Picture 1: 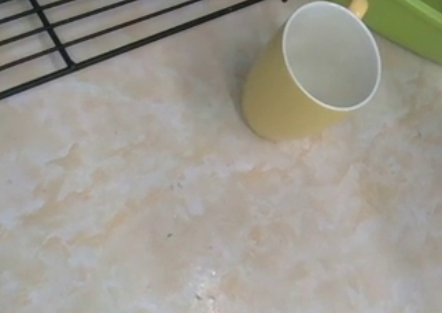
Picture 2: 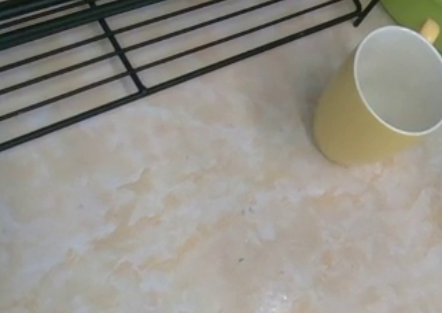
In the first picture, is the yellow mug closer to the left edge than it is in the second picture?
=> Yes
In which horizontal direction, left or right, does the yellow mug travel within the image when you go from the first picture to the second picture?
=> Right
